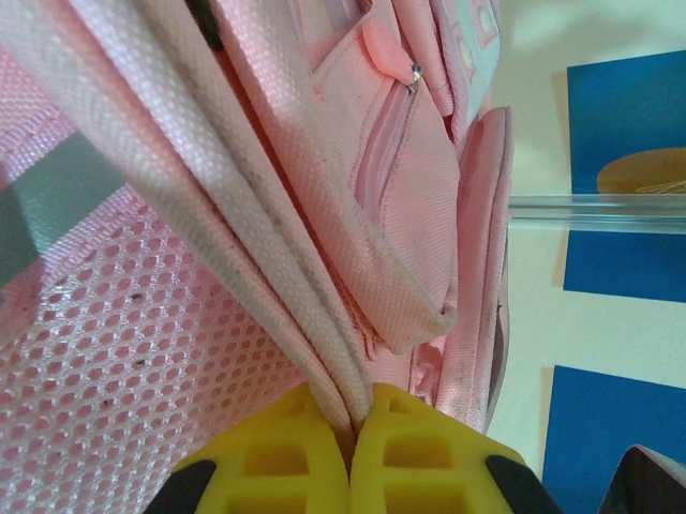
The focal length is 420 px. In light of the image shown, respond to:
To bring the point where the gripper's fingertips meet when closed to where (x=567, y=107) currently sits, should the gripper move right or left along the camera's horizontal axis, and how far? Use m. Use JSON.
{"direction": "right", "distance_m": 0.252}

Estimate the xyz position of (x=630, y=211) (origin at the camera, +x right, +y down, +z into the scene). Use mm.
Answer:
(409, -64, 595)

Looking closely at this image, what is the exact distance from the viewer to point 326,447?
0.219 feet

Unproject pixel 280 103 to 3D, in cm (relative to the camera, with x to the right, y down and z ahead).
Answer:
(-1.1, -2.7, 7.4)

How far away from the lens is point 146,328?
9.2 cm

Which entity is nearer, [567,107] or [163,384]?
[163,384]

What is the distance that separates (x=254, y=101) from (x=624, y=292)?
0.65 m

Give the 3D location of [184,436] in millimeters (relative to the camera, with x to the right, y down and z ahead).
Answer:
(-39, 44, 102)

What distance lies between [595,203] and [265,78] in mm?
666

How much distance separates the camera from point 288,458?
0.07m

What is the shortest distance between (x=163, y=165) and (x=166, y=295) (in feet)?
0.13

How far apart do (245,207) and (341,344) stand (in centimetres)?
2.8

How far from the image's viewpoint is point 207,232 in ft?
0.22

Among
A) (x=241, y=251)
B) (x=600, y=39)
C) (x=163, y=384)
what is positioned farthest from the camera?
(x=600, y=39)

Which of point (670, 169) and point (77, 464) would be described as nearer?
point (77, 464)

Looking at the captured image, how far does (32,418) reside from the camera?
81 mm

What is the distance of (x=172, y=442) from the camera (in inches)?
3.95

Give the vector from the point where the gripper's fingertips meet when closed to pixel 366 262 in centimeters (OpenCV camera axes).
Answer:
(0.3, -3.4, -0.5)

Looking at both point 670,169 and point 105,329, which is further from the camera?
point 670,169

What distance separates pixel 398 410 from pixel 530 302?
24.09 inches

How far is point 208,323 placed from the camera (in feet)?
0.32

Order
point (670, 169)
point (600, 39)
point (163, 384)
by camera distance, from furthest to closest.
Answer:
point (670, 169)
point (600, 39)
point (163, 384)

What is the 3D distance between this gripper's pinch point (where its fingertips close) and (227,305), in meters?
0.04

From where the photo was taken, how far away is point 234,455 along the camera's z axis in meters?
0.06

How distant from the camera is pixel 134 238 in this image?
86 mm

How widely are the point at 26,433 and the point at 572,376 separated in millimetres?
629

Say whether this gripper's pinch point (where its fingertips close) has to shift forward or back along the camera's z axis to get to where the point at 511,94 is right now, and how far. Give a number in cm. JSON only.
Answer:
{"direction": "forward", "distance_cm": 38.4}
